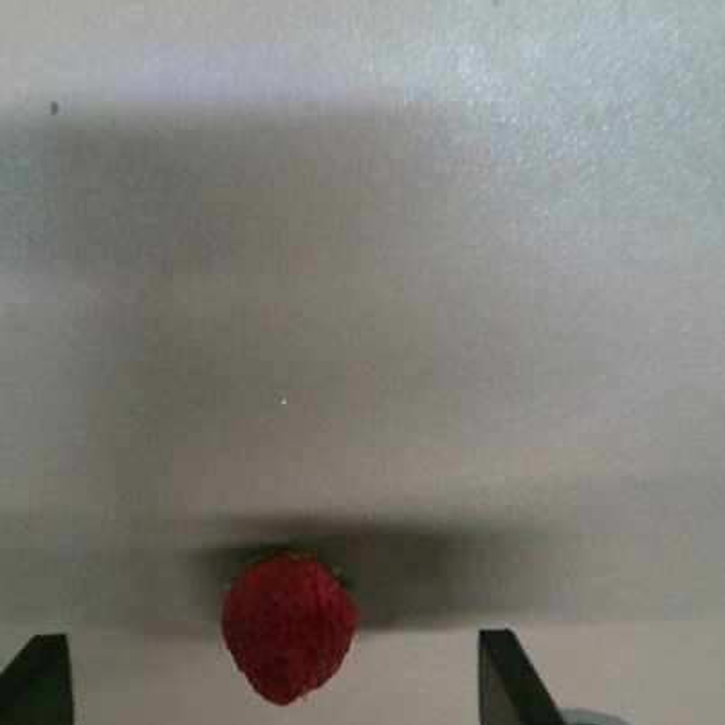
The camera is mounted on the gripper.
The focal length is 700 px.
For a 6 centimeters opening, is the strawberry narrow enough? (yes/no)
yes
Depth reading at the strawberry? Measure in centimetres. Digits only.
15
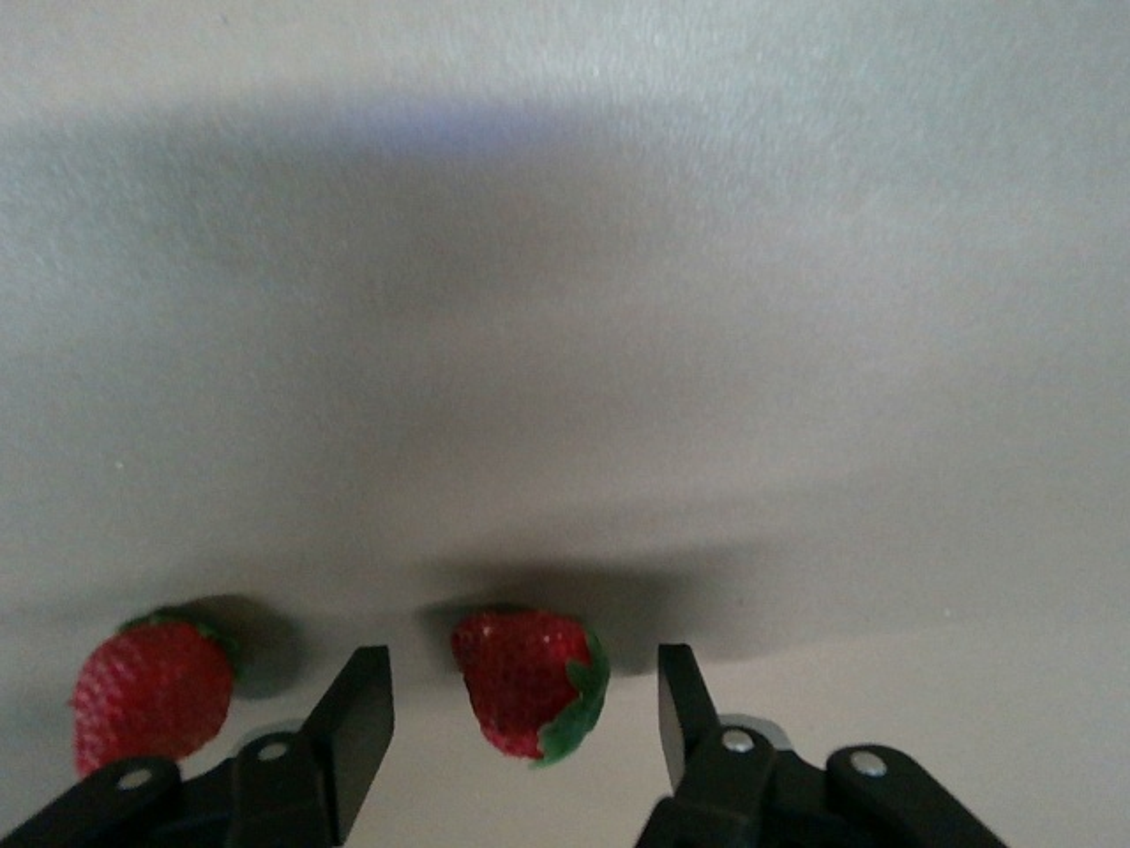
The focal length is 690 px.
Depth reading at the strawberry seen at column 532, row 663? Measure in centimetres. Digits only.
15
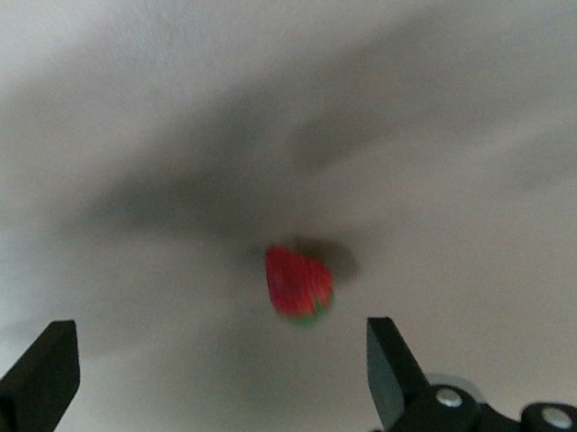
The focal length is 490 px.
Depth reading at the strawberry? Measure in centimetres. Digits only.
22
